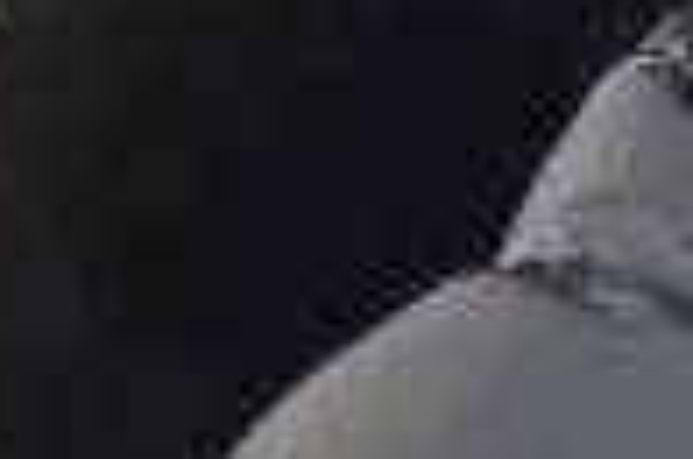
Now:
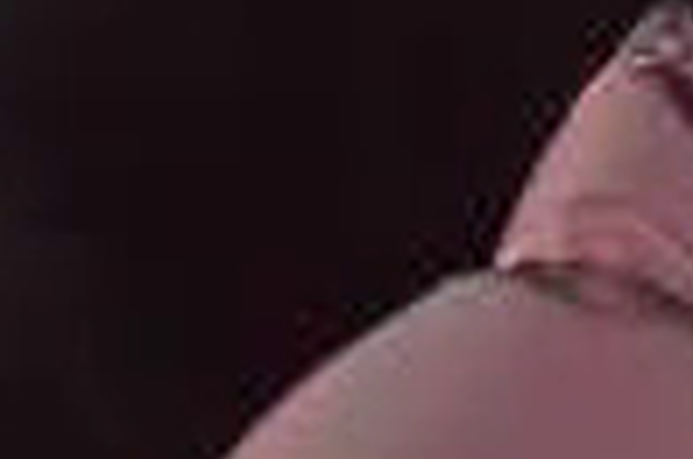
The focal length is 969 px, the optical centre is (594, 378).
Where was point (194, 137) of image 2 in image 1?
[294, 251]
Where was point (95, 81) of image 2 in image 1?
[196, 183]
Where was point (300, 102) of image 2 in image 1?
[401, 226]
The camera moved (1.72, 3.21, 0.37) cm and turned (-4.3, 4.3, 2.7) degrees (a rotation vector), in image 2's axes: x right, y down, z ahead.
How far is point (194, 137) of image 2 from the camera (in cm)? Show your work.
In image 1: (294, 251)
Lens distortion: too large to triangulate
Depth by eye ≈ 78.5 cm
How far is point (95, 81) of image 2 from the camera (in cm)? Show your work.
In image 1: (196, 183)
Lens distortion: too large to triangulate
Depth by eye ≈ 82.8 cm
